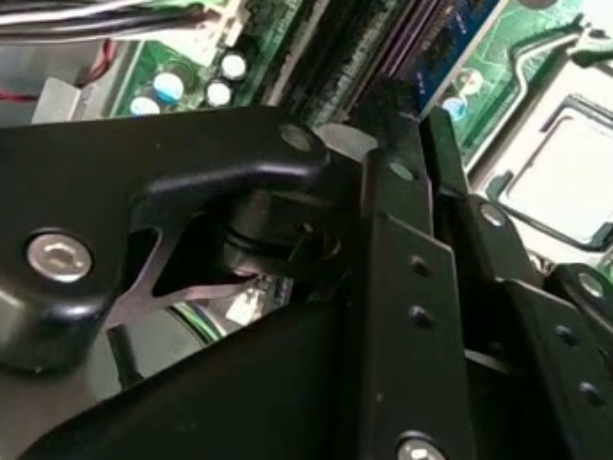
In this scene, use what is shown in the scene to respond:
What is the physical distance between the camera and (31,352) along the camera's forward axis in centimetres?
7.3

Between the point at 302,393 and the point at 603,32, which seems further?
the point at 603,32

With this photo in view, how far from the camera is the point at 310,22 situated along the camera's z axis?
0.166 m

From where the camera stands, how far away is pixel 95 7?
0.134 m

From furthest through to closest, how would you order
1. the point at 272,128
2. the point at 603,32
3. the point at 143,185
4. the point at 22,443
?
the point at 603,32 → the point at 272,128 → the point at 143,185 → the point at 22,443

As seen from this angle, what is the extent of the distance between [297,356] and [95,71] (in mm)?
142

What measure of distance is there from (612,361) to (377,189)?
46 millimetres

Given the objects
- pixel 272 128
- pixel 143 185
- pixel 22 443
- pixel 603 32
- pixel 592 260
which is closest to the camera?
pixel 22 443

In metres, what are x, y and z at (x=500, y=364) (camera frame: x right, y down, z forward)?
(0.027, 0.018, 0.097)

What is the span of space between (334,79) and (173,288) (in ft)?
0.287

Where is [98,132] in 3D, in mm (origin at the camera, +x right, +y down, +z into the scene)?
(-28, -13, 96)

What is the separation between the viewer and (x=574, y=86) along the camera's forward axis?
17.1cm

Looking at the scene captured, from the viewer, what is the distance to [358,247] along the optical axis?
99mm

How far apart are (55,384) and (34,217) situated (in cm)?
1.8

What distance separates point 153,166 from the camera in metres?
0.095

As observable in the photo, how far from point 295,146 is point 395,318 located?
0.044m

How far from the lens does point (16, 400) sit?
0.073 meters

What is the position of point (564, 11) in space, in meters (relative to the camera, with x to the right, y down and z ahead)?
(0.063, -0.054, 0.166)

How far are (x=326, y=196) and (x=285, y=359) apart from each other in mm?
42

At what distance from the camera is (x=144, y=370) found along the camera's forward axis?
26.1 centimetres

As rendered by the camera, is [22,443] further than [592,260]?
No

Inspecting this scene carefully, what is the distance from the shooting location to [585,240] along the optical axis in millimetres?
196

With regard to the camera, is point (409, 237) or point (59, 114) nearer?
point (409, 237)
